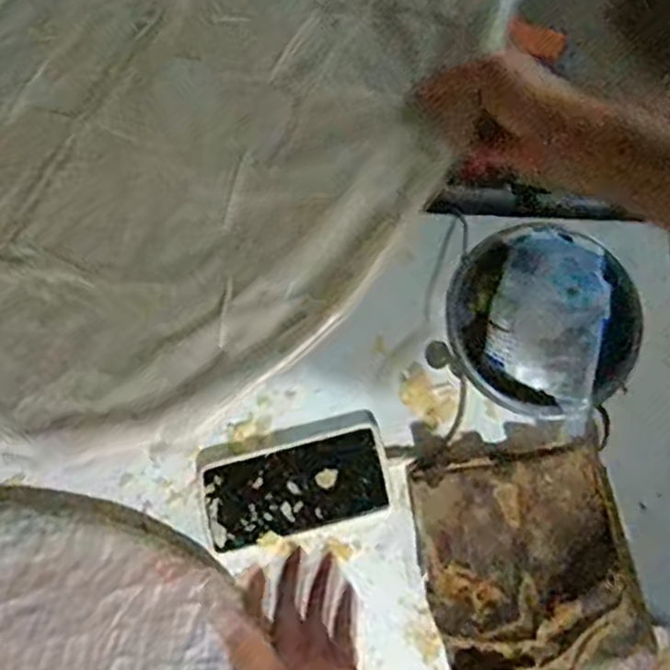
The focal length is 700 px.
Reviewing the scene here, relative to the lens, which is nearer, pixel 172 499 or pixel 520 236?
pixel 520 236

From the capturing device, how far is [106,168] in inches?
23.19

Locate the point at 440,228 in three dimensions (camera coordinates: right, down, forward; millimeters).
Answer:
(104, -105, 677)

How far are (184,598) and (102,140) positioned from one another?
1.286ft

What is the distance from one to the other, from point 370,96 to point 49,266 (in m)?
0.294

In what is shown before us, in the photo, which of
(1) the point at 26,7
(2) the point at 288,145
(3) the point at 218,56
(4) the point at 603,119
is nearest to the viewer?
(4) the point at 603,119

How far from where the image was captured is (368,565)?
0.663 m

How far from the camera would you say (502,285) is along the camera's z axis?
627 mm

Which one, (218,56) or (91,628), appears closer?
(218,56)

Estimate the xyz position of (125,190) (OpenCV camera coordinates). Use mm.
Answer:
(-167, -118, 569)

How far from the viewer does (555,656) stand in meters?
0.603

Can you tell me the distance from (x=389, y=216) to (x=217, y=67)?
231 mm

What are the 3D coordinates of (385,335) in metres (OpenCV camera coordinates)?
(0.049, -0.002, 0.684)

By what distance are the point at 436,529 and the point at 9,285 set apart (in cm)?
41.4

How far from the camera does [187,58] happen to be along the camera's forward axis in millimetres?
583

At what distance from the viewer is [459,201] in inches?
27.50

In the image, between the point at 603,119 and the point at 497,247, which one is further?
the point at 497,247

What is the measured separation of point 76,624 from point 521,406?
0.415 metres

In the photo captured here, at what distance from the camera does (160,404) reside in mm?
482

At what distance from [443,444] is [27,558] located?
0.372 m

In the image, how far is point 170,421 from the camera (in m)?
0.478

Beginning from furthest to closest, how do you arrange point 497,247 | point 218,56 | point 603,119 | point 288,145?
1. point 497,247
2. point 218,56
3. point 288,145
4. point 603,119

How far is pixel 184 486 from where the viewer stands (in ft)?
2.239
